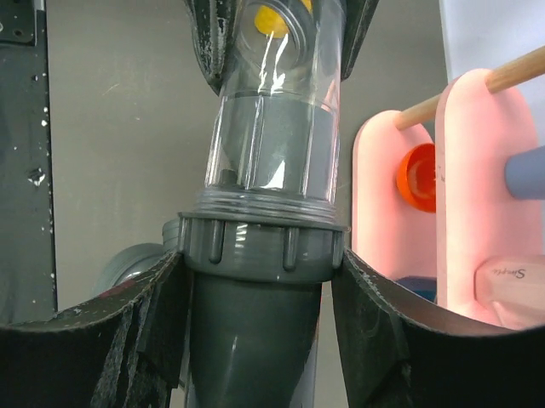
Along the viewing direction, how far away is the surface at <484, 296>? Tell me briefly. Answer: About 374 millimeters.
Where along the depth axis is the surface at <294, 274>, counting from the camera? Tell me briefly. Answer: Around 108 millimeters.
What depth would a depth sensor at the camera report for the surface at <412, 161>? Tell me briefly. Answer: Maybe 533 millimeters.
how far apart the surface at <207, 342> and the surface at <294, 274>
Tell me briefly. Answer: About 38 millimeters.
Range to the surface at <48, 23>? Answer in a sentence. Answer: I'd say 415 millimeters.
The surface at <408, 178> vs the surface at <207, 342>: how much deeper into the scene is the first? Tell me briefly. Answer: Around 420 millimeters deeper.
Give an estimate of the distance between the surface at <240, 270> and the surface at <48, 23>. Tell me briefly. Answer: Around 482 millimeters, point to point.
distance camera the surface at <240, 270>
Tell me briefly. Answer: 107 millimeters.
